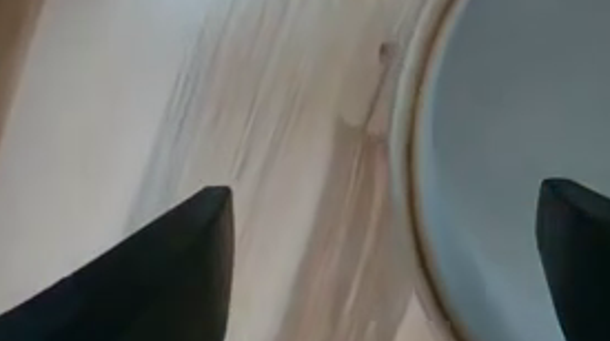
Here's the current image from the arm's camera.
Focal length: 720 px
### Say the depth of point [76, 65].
about 0.21 metres

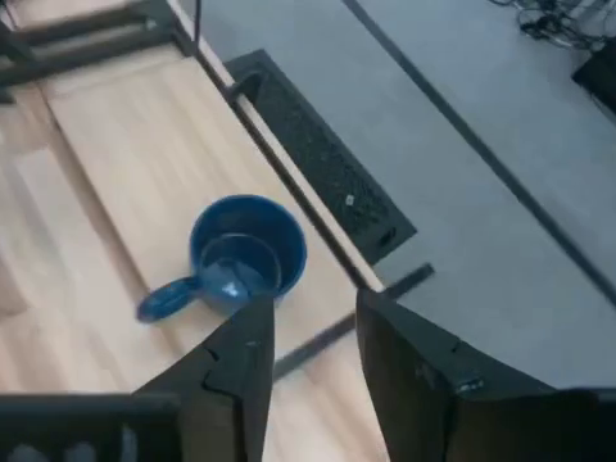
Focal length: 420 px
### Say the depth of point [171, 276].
about 0.43 metres

